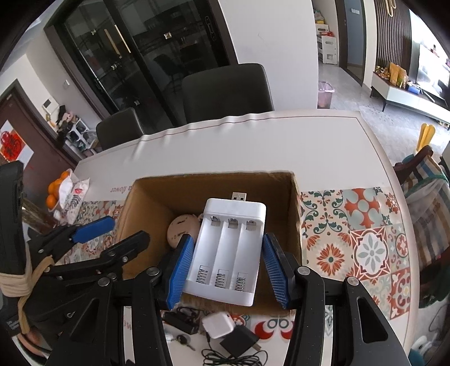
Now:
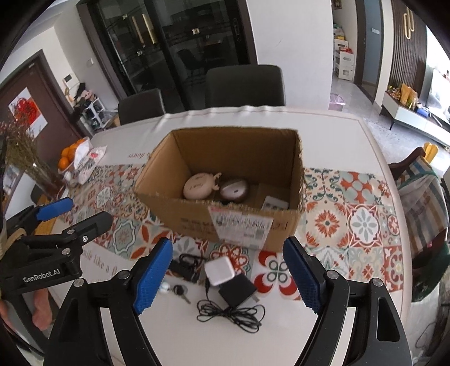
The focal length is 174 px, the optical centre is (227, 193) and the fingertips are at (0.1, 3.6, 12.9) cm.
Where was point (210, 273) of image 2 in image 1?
[209, 328]
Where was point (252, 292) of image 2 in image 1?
[253, 343]
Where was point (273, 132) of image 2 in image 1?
[261, 176]
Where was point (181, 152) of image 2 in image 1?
[154, 198]
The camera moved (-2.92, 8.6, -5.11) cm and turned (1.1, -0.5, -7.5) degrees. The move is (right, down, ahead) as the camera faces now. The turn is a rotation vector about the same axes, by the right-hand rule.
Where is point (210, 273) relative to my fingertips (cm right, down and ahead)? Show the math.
In image 1: (209, 328)
Lens distortion: too large to triangulate
Estimated depth ≈ 26.8 cm
Right of the camera ≈ -2.8 cm
Down from the camera ≈ 13.3 cm
From the fingertips = (right, down, depth) − fingertips = (-2.8, 13.3, 26.8) − (0.1, 3.6, 12.9) = (-2.9, 9.7, 13.9) cm
Between the fingers? no
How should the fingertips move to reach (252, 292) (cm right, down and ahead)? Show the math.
In image 1: (253, 343)
Lens distortion: too large to triangulate
Estimated depth ≈ 23.7 cm
Right of the camera ≈ 3.9 cm
Down from the camera ≈ 15.3 cm
From the fingertips = (right, down, depth) − fingertips = (3.9, 15.3, 23.7) − (0.1, 3.6, 12.9) = (3.8, 11.7, 10.8) cm
Between the fingers? no
